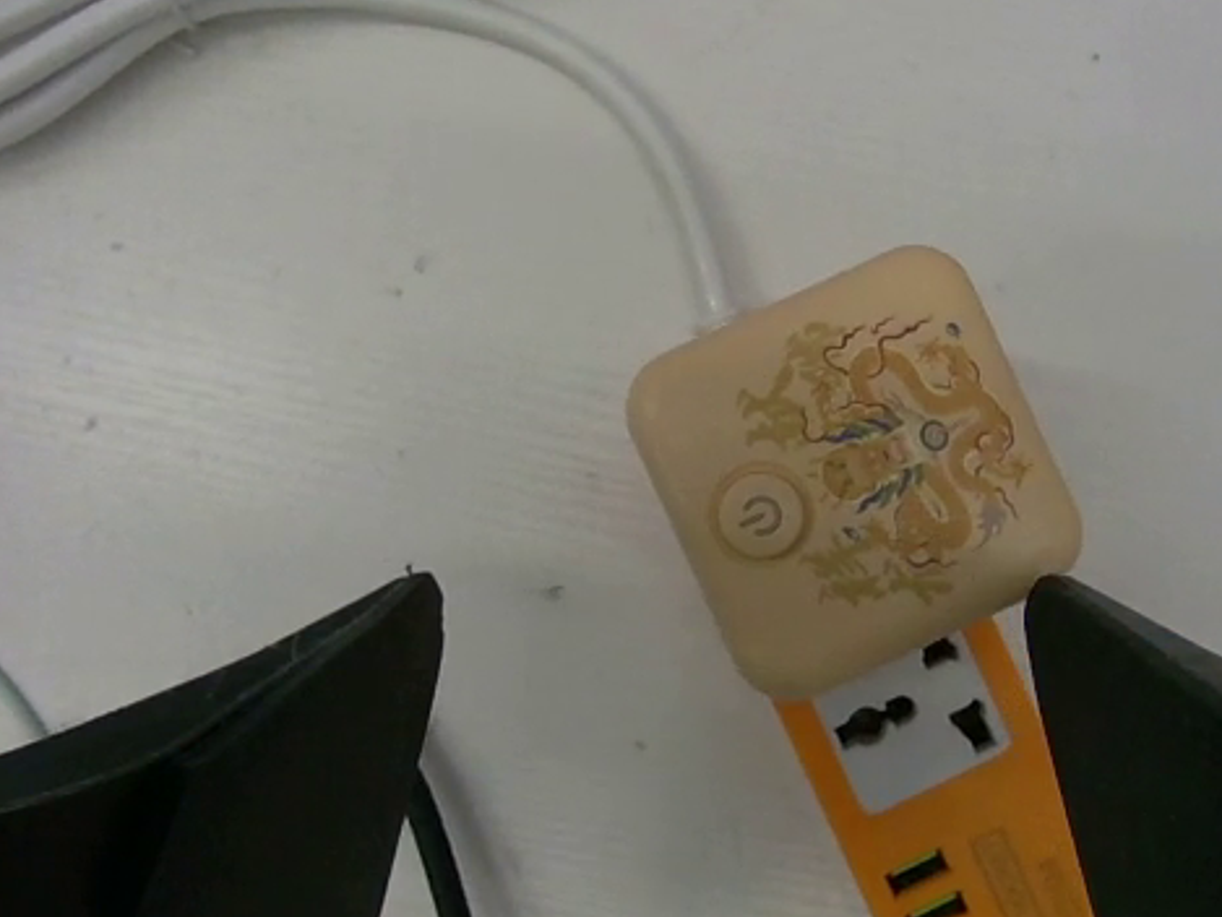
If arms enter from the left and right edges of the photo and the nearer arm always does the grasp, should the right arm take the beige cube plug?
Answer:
yes
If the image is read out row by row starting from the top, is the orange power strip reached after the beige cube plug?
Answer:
yes
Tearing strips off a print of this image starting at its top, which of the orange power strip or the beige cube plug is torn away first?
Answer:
the beige cube plug
